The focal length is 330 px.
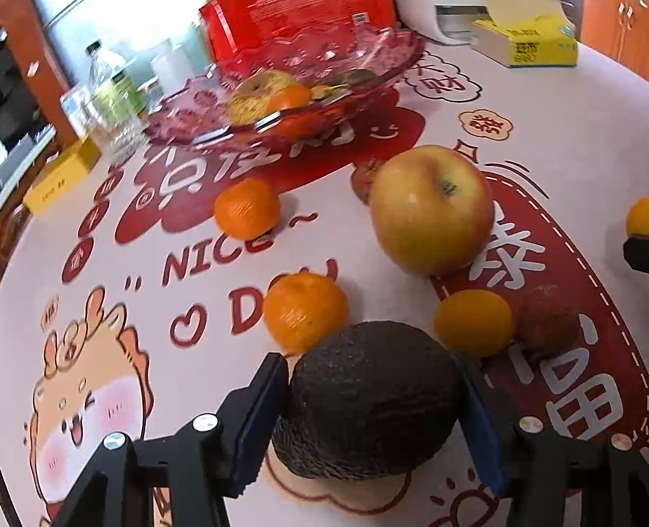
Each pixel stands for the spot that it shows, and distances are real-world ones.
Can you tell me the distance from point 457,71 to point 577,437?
0.396m

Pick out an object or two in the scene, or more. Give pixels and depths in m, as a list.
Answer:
- big apple [432, 209]: 0.136 m
- dark avocado [371, 403]: 0.085 m
- lychee [547, 329]: 0.113 m

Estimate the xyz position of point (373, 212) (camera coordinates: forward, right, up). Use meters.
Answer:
(0.153, 0.023, 0.024)

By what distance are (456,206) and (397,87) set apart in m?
0.253

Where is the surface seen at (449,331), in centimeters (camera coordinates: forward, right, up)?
(13.1, 5.3, -2.9)

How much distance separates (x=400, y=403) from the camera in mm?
85

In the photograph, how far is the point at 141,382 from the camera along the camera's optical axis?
177 mm

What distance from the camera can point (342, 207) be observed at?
0.727ft

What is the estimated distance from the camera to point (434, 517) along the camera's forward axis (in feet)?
0.331

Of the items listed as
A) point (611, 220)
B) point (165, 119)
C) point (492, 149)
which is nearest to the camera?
point (611, 220)

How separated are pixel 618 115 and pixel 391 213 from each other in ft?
1.119

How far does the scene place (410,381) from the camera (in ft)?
0.288

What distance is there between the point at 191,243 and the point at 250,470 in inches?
7.90

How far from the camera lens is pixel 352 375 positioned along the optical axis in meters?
0.091

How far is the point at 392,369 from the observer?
9.0 centimetres

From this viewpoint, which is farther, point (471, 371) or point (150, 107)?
point (150, 107)

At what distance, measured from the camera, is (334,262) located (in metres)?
0.195

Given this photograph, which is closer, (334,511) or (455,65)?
(334,511)
